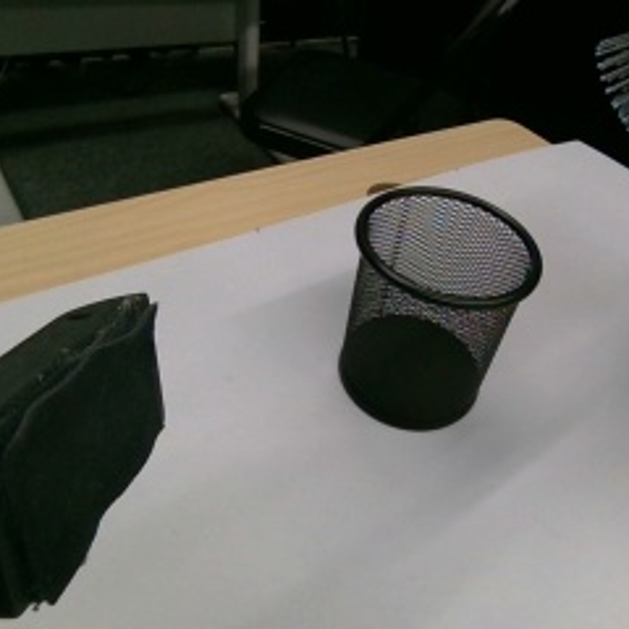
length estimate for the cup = 12.7 cm
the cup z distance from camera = 31.9 cm
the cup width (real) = 7.5 cm
